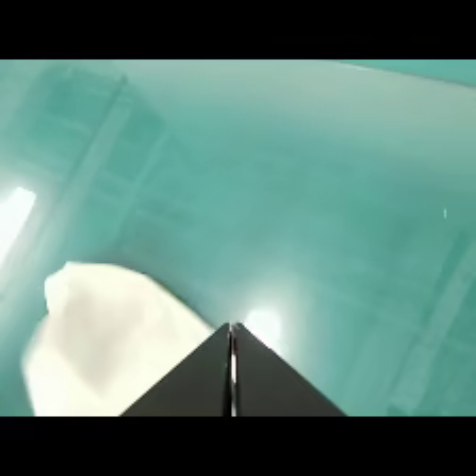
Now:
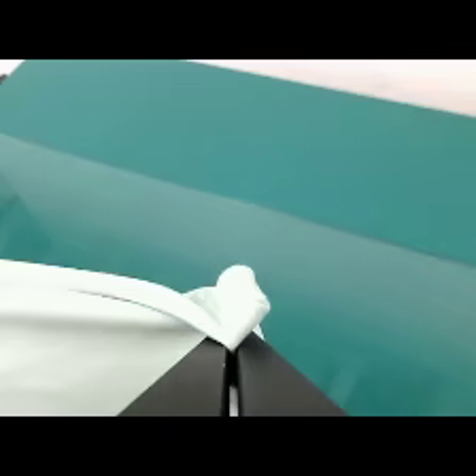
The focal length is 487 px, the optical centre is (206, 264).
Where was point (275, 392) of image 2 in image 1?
on the gripper
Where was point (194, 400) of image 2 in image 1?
on the gripper
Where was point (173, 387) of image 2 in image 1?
on the gripper
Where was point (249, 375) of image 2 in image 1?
on the gripper
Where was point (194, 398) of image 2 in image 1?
on the gripper
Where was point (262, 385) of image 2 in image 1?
on the gripper
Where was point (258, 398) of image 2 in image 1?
on the gripper
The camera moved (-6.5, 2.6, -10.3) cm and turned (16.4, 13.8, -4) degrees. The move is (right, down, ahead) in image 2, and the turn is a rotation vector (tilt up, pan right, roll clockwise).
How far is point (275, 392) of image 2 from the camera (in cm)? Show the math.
Match in image 1: it moves with the camera, so can't triangulate
Estimated depth ≈ 11.3 cm
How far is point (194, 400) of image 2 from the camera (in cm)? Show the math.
Match in image 1: it moves with the camera, so can't triangulate
Estimated depth ≈ 11.0 cm
